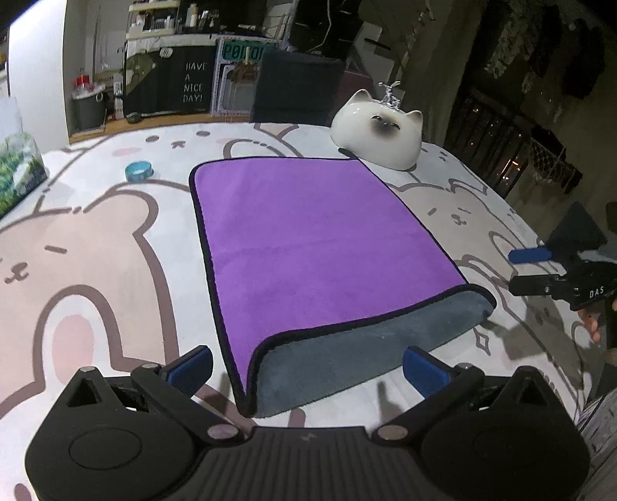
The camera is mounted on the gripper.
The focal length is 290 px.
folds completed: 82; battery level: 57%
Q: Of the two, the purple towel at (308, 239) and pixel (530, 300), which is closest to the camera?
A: The purple towel at (308, 239), by the look of it.
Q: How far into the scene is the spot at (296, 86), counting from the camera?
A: Around 0.992 metres.
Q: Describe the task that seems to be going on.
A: The grippers seem to be folding or spreading out a cloth on the table.
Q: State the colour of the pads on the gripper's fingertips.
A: blue
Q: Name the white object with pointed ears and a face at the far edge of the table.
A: a cat-shaped pot
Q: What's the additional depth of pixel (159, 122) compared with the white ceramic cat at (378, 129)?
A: It's 1.098 metres farther away.
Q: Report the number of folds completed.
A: 82 folds
